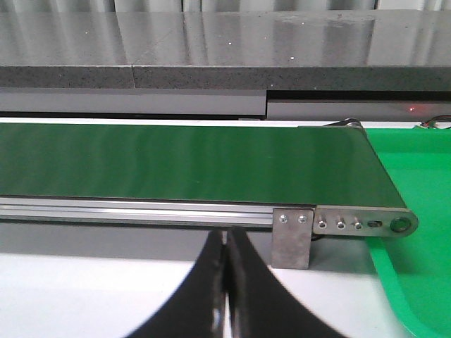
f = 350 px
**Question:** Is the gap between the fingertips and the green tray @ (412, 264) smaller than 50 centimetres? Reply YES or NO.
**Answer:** YES

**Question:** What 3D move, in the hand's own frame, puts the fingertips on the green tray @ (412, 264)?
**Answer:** right by 16.8 centimetres / down by 12.9 centimetres / forward by 16.9 centimetres

